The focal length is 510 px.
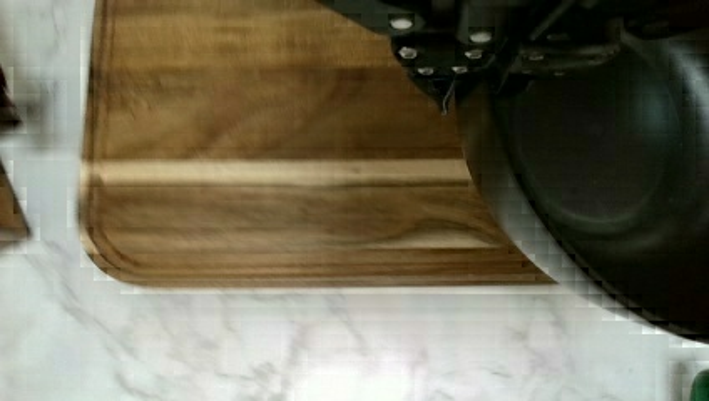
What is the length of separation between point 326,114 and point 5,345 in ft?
0.890

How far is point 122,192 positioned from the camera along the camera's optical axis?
0.358 metres

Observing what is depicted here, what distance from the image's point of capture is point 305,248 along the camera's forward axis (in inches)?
13.96

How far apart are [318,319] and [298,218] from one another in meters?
0.072

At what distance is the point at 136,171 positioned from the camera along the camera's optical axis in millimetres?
361

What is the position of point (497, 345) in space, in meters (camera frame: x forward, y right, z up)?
(0.357, 0.093, -0.104)

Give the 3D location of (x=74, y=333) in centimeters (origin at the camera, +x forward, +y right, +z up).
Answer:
(35.3, -19.6, -9.4)

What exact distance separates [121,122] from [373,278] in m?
0.210

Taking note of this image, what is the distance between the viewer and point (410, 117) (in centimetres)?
37.3

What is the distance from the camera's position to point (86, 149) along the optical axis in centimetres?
36.5

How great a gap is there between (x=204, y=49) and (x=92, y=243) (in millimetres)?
157

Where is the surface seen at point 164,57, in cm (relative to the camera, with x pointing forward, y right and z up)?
(37.7, -14.4, 10.0)

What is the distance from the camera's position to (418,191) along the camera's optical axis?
363 mm

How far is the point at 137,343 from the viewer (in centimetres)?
35.2

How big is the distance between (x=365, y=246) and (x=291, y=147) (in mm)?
87

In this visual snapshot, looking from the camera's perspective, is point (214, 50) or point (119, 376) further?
point (214, 50)

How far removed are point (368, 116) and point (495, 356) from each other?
0.190m

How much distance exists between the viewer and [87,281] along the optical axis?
359mm

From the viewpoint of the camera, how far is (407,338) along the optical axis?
35.7cm
